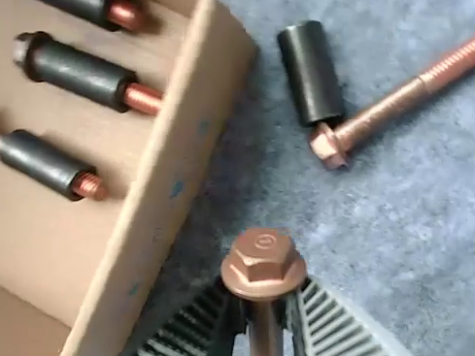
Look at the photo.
The loose black sleeve at pixel <311, 72> is roughly 1.7 cm across.
Along the camera's viewing axis, the loose copper bolt at pixel <408, 90> is 15.7 cm out.
The longest side of the loose black sleeve at pixel <311, 72> is approximately 3.5 cm.
